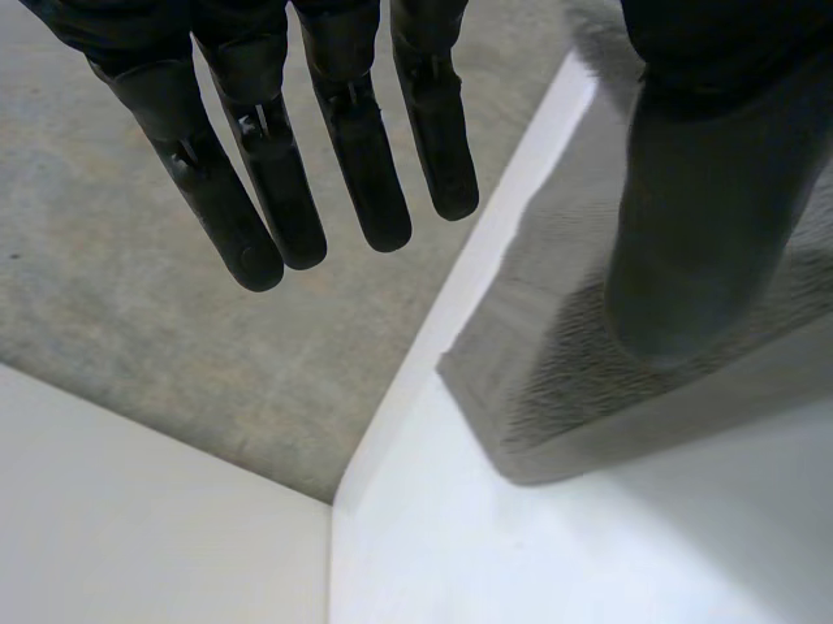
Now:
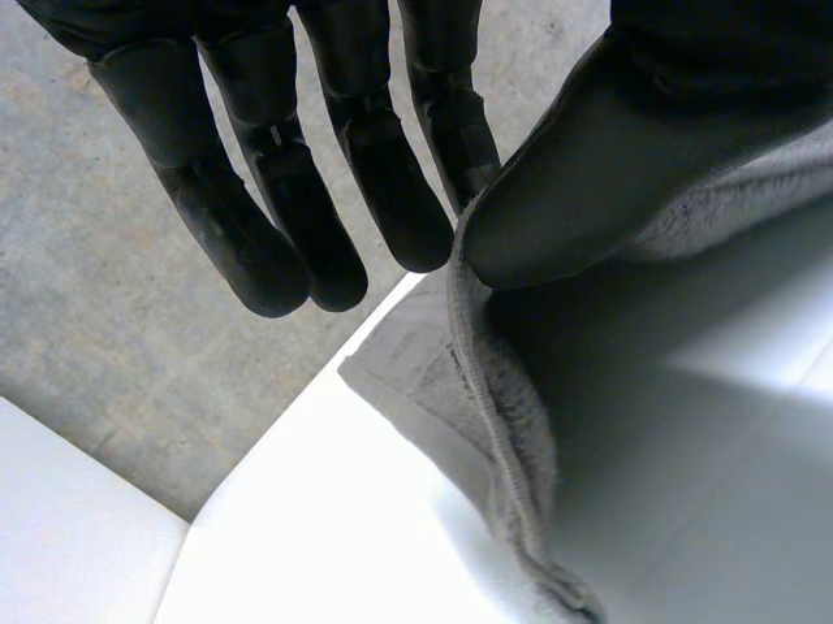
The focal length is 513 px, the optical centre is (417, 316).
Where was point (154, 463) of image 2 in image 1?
[286, 459]
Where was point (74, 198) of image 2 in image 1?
[160, 242]
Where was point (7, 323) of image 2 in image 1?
[136, 365]
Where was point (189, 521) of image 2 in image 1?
[330, 503]
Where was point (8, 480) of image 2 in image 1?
[179, 496]
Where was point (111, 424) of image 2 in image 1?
[242, 433]
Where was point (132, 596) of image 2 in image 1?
[303, 573]
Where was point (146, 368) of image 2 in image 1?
[258, 378]
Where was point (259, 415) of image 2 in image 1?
[366, 398]
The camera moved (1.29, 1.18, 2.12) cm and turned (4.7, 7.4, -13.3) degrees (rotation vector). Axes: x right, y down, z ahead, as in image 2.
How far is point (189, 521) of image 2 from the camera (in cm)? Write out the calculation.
Match in image 1: (330, 503)
Lens distortion: small
Corrected for the turn = (330, 503) rotated by (-4.7, -7.4, 13.3) degrees = (207, 525)
Parallax in x = 207 − 189 = 18 px
Pixels from centre = 207 − 417 = -210 px
Depth = (focal length × move right − pixels from centre × move ahead) / parallax = (513 × 1.29 − (-210) × 2.12) / 18 = (661.77 − (-445.2)) / 18 = 1106.97 / 18 = 61.5 cm
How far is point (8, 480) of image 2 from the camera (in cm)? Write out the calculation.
Match in image 1: (179, 496)
Lens distortion: small
Corrected for the turn = (179, 496) rotated by (-4.7, -7.4, 13.3) degrees = (39, 486)
Parallax in x = 39 − 8 = 31 px
Pixels from centre = 39 − 417 = -378 px
Depth = (focal length × move right − pixels from centre × move ahead) / parallax = (513 × 1.29 − (-378) × 2.12) / 31 = (661.77 − (-801.36)) / 31 = 1463.13 / 31 = 47.2 cm
